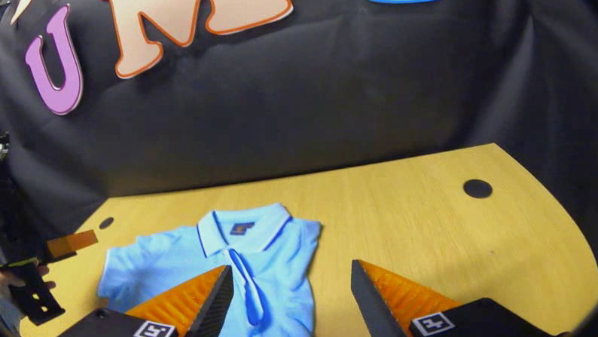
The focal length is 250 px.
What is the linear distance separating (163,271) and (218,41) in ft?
1.45

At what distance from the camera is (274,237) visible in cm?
35.6

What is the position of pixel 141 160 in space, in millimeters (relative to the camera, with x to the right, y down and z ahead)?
(-369, -21, 477)

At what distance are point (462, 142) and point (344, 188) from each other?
320mm

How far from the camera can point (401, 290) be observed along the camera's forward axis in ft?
0.33

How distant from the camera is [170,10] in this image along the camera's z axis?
28.5 cm

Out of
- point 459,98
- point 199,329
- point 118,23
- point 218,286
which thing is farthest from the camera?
point 459,98

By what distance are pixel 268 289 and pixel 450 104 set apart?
19.42 inches

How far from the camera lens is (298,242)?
321mm

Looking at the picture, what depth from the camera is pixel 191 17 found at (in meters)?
0.30

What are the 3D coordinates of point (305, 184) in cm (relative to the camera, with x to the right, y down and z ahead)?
(1.3, 3.6, 47.5)

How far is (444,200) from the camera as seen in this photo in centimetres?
33.4

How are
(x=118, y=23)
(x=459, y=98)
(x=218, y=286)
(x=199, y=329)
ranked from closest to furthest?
(x=199, y=329)
(x=218, y=286)
(x=118, y=23)
(x=459, y=98)

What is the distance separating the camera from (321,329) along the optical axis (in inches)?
8.13

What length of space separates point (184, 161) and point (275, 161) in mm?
202

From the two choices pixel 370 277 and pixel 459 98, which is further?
pixel 459 98

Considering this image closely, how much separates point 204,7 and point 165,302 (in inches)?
17.39

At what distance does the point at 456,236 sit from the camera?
267 mm

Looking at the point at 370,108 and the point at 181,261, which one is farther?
the point at 370,108

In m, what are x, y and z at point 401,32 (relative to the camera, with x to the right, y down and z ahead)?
(0.179, -0.265, 0.325)

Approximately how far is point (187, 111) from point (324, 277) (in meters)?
0.39

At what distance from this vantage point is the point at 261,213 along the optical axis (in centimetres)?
41.3

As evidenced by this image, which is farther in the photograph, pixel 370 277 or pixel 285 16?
pixel 285 16
